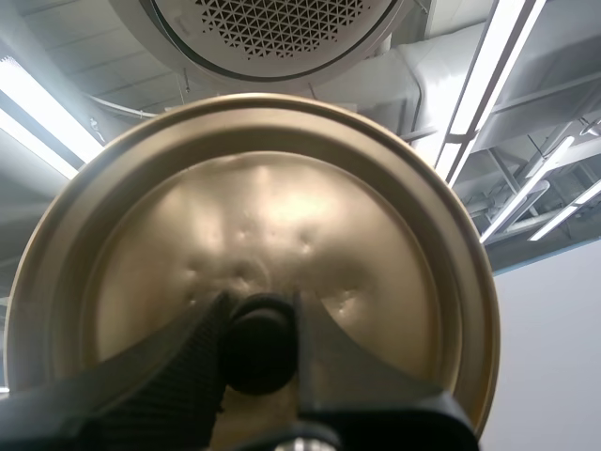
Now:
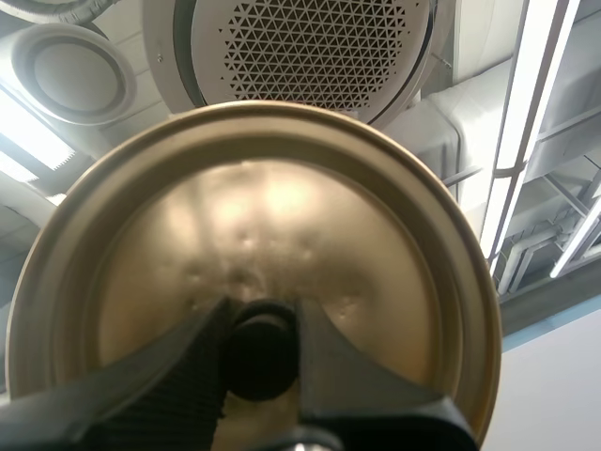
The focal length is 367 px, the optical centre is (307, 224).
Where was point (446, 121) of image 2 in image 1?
[411, 75]
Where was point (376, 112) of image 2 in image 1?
[342, 49]
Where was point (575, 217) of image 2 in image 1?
[507, 193]
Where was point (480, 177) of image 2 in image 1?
[433, 139]
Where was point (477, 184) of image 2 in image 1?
[429, 146]
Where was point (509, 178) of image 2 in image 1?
[459, 145]
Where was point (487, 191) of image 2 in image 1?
[437, 155]
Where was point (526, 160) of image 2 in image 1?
[478, 129]
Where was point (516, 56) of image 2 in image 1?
[490, 18]
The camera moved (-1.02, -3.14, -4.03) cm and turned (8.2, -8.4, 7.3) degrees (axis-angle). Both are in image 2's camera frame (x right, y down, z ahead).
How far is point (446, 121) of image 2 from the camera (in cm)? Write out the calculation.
Match in image 1: (411, 75)
Lens distortion: small
With the camera's turn undone = (411, 75) rotated by (-8.2, 8.4, -7.3) degrees = (448, 112)
Disparity in y = 112 − 121 = -9 px, too small to triangulate
Depth by eye ≈ 183.5 cm
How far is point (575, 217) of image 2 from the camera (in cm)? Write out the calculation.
Match in image 1: (507, 193)
Lens distortion: small
With the camera's turn undone = (507, 193) rotated by (-8.2, 8.4, -7.3) degrees = (579, 214)
Disparity in x = 579 − 575 = 4 px, too small to triangulate
Depth by eye ≈ 320.1 cm
